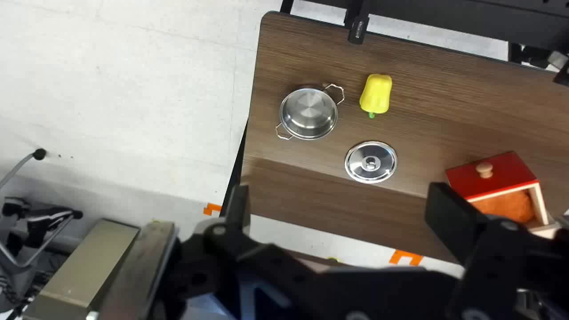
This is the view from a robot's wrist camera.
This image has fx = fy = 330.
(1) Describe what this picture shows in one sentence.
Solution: A robot gripper hovers over a brown wooden surface with a small metal pot, a round metal lid, a yellow toy pepper and a red box with a wooden knob, with a pale floor to the left.
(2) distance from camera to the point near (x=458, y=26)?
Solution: Around 444 millimeters.
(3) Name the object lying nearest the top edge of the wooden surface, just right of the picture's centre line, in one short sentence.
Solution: It is a yellow toy vegetable that looks like a bell pepper.
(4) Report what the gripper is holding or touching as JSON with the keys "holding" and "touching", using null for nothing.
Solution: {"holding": null, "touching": null}
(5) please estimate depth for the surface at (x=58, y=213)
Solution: Close to 2166 millimeters.
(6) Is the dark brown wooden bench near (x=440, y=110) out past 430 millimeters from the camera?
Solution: yep
